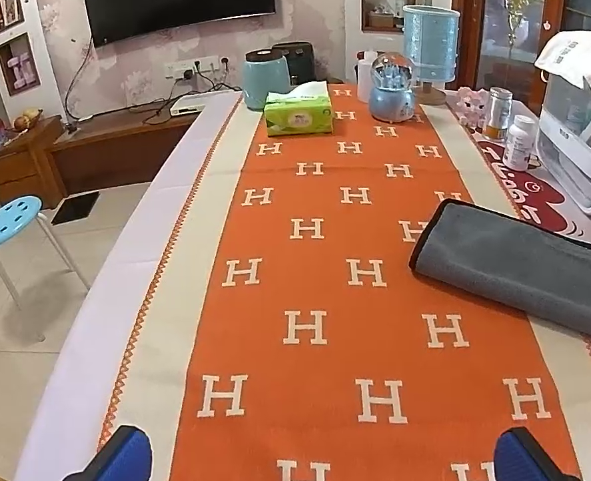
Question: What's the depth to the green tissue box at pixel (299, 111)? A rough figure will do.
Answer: roughly 791 millimetres

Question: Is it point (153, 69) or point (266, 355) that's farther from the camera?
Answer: point (153, 69)

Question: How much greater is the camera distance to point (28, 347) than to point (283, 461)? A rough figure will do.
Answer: roughly 1105 millimetres

